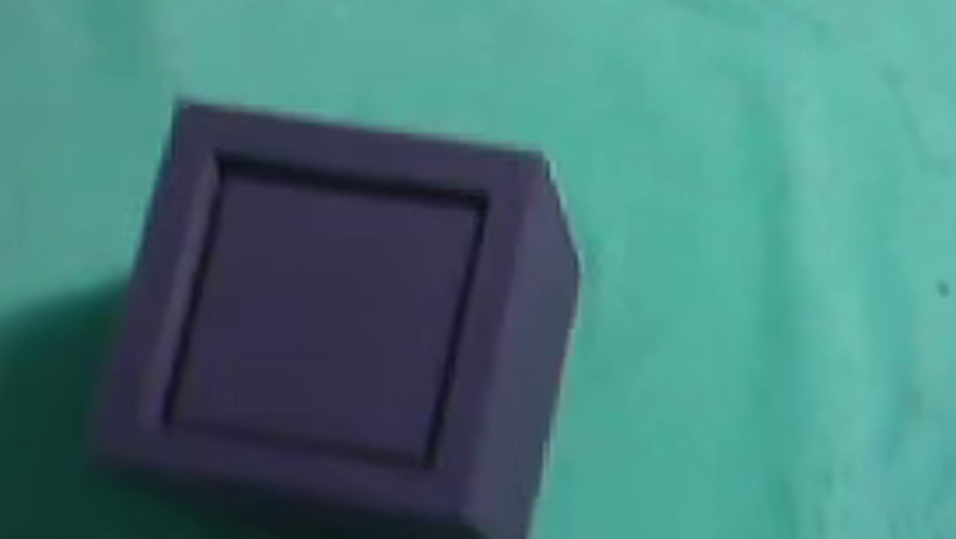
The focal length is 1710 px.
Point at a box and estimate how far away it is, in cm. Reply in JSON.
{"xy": [513, 390], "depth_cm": 37.4}
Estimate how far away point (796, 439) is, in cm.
42.5
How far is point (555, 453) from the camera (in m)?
0.429
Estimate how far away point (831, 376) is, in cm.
42.9
